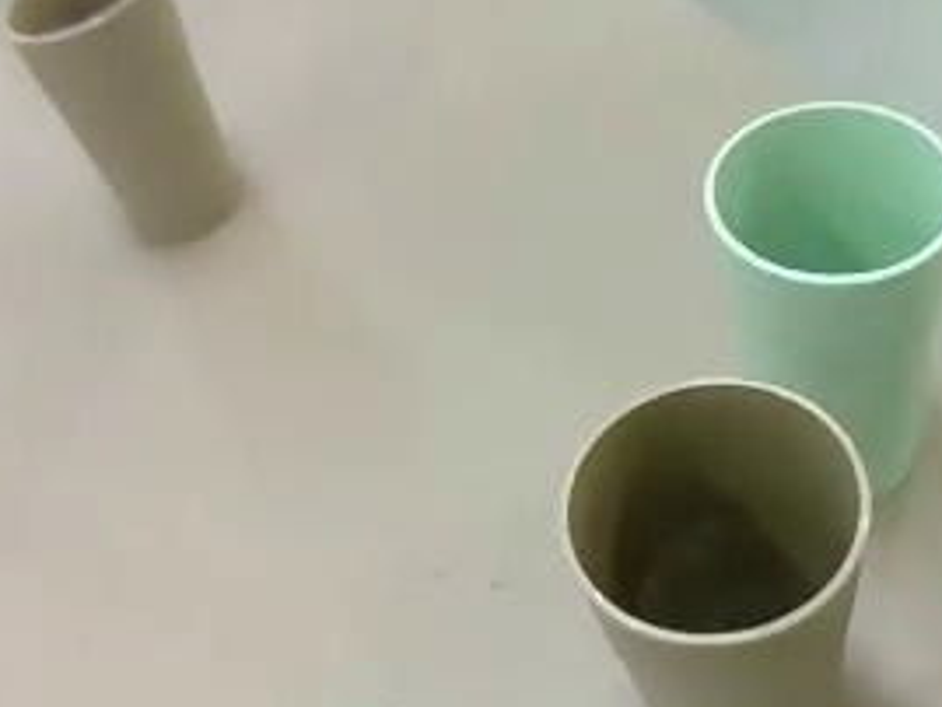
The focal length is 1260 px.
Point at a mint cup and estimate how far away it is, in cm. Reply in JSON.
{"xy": [835, 201], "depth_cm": 47.5}
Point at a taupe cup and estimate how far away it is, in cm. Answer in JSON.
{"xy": [716, 502], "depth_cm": 41.0}
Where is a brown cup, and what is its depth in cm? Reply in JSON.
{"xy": [92, 26], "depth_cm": 54.2}
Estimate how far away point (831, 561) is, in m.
0.397
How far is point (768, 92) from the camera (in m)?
0.698
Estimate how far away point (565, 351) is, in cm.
60.0
